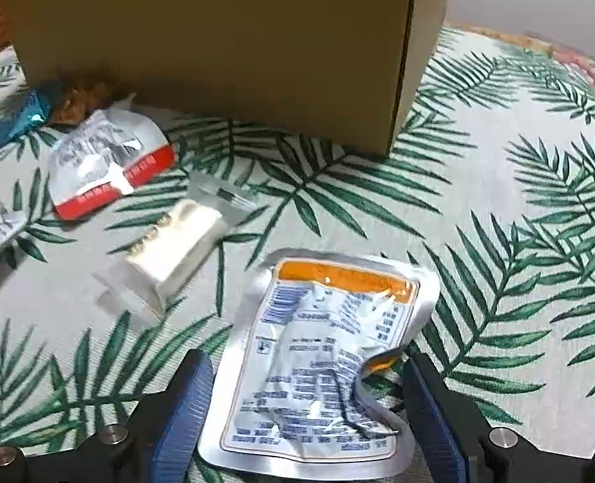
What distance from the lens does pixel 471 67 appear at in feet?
0.884

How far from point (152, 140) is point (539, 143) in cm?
22.4

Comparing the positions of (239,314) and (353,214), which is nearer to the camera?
(239,314)

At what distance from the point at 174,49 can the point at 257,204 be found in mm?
100

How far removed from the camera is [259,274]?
0.476 ft

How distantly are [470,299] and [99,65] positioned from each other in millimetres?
250

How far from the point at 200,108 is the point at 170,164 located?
0.045 m

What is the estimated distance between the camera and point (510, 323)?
13.3cm

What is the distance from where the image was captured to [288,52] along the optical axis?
6.58 inches

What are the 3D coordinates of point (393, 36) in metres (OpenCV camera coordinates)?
(0.038, -0.083, 0.141)

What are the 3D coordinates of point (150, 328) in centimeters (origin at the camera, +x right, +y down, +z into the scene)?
(-5.4, 3.1, 13.5)

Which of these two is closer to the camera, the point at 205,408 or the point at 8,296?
the point at 205,408

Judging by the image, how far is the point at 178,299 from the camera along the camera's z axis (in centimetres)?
14.3

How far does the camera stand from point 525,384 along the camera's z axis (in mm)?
117

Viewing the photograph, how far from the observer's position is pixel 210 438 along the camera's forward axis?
107mm

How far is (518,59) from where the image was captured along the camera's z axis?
11.50 inches

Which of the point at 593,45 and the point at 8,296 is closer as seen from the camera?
the point at 8,296
